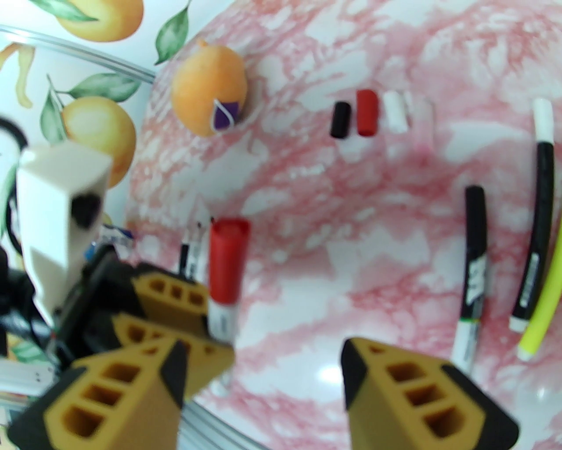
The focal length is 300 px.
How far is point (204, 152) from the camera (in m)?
0.41
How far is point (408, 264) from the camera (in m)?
0.18
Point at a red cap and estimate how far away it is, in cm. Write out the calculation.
Location: (229, 233)
Edge pixels: (209, 258), (245, 263)
Span in pixels = √((245 - 209)² + (263 - 258)²) = 36 px
Actual span ≈ 1.5 cm
Distance = focal length × actual span / span in pixels = 300 × 1.5 / 36 = 12.5 cm
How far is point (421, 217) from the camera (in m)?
0.18
